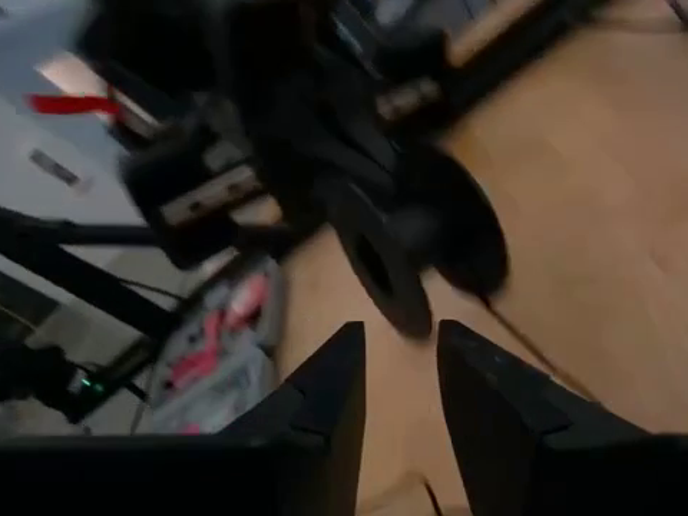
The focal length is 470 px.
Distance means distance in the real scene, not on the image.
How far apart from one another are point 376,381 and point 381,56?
0.21m

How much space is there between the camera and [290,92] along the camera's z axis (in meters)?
0.23

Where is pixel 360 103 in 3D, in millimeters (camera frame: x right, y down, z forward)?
(8, -75, 227)

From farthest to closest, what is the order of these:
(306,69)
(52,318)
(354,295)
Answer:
(52,318) → (354,295) → (306,69)

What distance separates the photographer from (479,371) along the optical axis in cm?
8.0

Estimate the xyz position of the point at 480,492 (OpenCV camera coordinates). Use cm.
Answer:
(2.5, 4.2, 8.2)

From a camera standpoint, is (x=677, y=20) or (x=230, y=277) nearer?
(x=677, y=20)

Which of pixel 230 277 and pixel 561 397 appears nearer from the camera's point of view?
pixel 561 397

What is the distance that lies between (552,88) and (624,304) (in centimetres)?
23.0

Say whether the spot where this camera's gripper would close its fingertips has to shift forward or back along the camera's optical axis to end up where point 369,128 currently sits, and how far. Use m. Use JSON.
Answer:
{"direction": "forward", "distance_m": 0.108}

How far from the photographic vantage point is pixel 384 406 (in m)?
0.31

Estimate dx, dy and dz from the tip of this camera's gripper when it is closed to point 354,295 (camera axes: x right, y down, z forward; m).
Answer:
(-0.005, 0.014, 0.300)

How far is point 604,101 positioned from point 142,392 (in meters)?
0.67

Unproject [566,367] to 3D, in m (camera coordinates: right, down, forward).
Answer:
(0.115, 0.057, 0.235)

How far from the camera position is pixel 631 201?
266mm

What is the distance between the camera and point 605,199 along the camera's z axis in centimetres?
28.0

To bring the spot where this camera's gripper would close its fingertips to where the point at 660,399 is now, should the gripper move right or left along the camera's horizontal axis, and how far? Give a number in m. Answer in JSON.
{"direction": "right", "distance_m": 0.124}

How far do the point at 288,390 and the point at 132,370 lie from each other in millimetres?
692

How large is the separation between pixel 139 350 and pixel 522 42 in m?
0.63

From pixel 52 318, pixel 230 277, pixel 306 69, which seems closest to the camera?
pixel 306 69

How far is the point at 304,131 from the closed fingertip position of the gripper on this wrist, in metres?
0.14

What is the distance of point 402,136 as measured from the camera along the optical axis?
0.27 metres

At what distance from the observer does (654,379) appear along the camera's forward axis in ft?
0.66

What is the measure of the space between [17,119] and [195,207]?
5.29 m

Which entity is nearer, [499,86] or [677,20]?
[677,20]

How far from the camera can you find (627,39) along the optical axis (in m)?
0.35

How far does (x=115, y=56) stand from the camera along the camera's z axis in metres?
0.26
